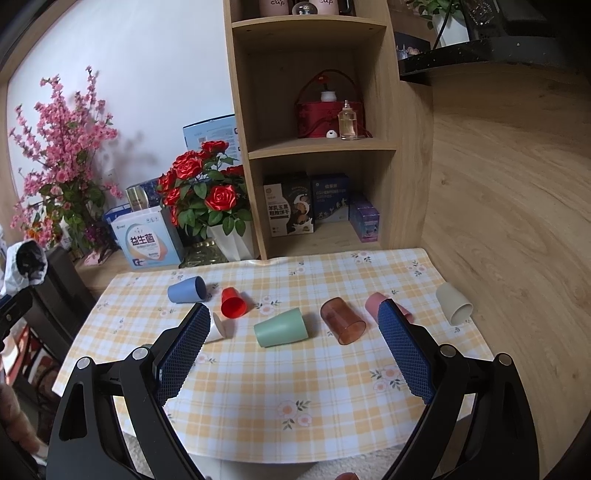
further back: the surface at (463, 113) or the surface at (280, 187): The surface at (280, 187).
extra depth of the surface at (302, 58) over the surface at (420, 142): 12.5 cm.
the surface at (302, 58) / the surface at (463, 113) distance: 62.6 cm.
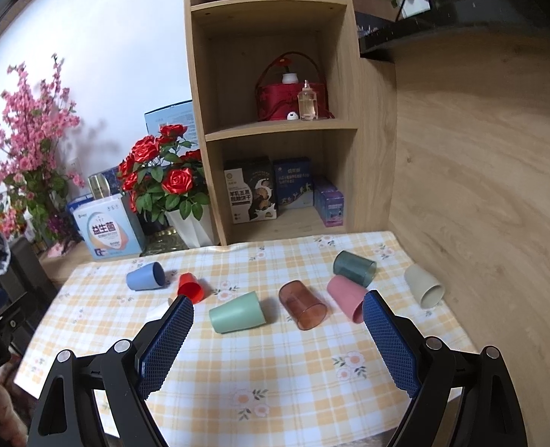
further back: the surface at (168, 415) or the surface at (335, 144): The surface at (335, 144).
extra depth of the surface at (104, 103) over the surface at (348, 41): 27.5 cm.
the surface at (104, 103) / the surface at (348, 41) distance: 101.3 cm.
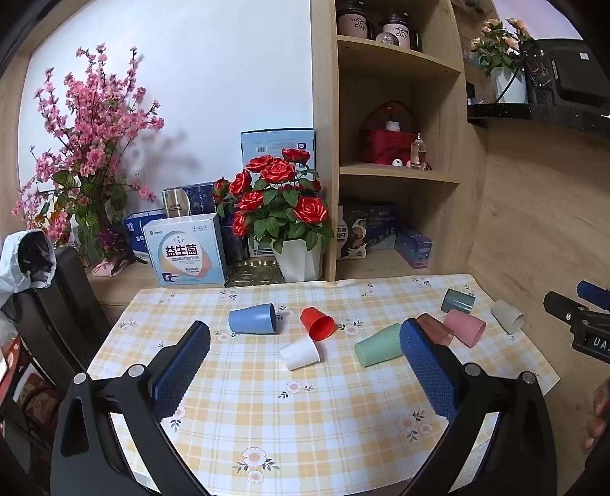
further back: the surface at (135, 98) or the surface at (199, 328): The surface at (135, 98).
extra depth of the surface at (299, 248) over the surface at (293, 369): 21.4 cm.
the surface at (293, 369) / the surface at (199, 328) distance: 40.5 cm.
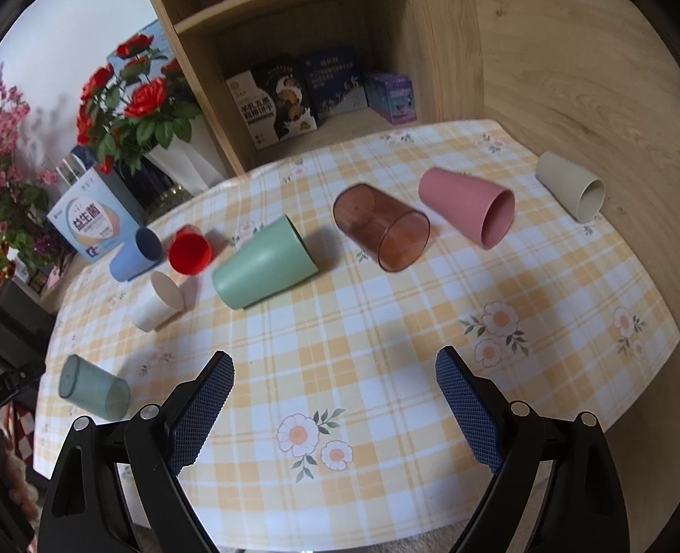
further back: the surface at (526, 281) or the surface at (402, 401): The surface at (526, 281).
extra depth of the surface at (537, 171) over the surface at (254, 388): 7.5 cm.
the surface at (428, 265) / the surface at (526, 281) distance: 11.2 cm.
